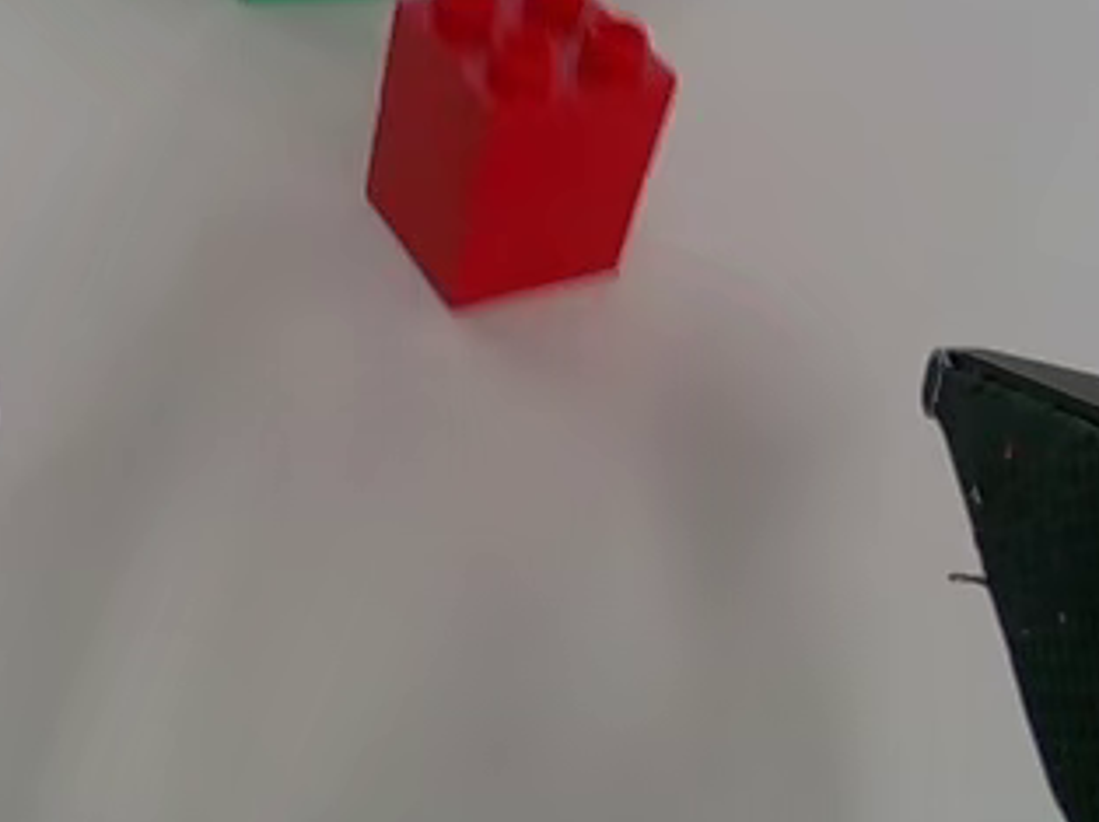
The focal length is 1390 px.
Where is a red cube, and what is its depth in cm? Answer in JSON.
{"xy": [519, 113], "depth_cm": 18.6}
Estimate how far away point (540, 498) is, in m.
0.183
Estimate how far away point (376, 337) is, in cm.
20.1
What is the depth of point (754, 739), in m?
0.159
